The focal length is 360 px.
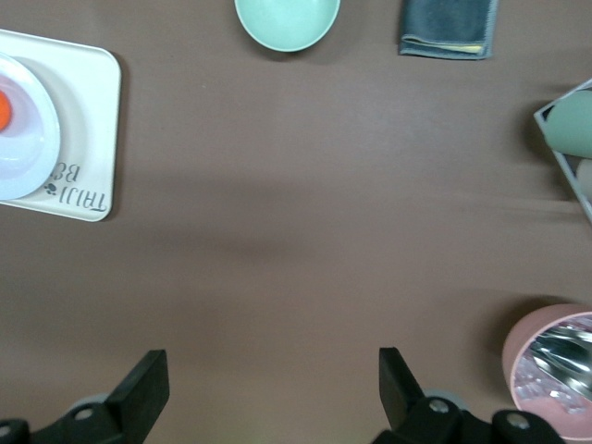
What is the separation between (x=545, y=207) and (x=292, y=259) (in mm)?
388

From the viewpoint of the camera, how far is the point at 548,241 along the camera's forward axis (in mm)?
538

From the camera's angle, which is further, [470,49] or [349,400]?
[349,400]

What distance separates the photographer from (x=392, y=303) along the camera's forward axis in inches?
22.74

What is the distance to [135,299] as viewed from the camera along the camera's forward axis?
611 mm

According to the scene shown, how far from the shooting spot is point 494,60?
0.49 metres

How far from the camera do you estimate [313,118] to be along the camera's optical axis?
52.8cm

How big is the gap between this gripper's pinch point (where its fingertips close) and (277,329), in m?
0.46

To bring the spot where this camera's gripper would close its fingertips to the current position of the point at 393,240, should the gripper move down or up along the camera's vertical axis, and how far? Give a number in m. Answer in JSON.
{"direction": "up", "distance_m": 0.033}

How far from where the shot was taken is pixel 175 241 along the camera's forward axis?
0.58 meters

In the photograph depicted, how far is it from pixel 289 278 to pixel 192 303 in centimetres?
17.1

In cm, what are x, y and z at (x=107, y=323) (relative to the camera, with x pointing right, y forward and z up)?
(-33.5, 62.5, -17.5)

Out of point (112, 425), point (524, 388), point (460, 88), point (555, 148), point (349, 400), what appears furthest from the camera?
point (349, 400)

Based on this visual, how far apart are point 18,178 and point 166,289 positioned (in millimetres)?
298

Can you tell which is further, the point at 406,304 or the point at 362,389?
the point at 362,389

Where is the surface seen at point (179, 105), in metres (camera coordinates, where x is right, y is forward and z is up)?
(-0.179, 0.539, 0.178)

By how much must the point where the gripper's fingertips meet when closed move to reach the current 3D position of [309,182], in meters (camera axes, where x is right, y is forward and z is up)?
(0.028, 0.384, 0.122)

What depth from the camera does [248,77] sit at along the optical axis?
1.714ft

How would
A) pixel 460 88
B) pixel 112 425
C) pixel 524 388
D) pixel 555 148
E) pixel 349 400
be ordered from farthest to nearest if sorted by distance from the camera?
pixel 349 400 > pixel 524 388 > pixel 460 88 > pixel 555 148 > pixel 112 425

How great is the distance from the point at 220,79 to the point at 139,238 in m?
0.29

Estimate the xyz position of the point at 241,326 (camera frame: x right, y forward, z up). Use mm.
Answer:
(-96, 606, -174)

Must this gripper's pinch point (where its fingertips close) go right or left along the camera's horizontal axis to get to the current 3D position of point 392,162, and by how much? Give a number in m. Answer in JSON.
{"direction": "right", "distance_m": 0.151}

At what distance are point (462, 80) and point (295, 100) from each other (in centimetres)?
23.8

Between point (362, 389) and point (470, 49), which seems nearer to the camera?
point (470, 49)

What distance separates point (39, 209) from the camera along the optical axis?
22.94 inches

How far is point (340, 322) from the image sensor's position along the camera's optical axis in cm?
59.1

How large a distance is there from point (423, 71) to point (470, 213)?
0.22 m
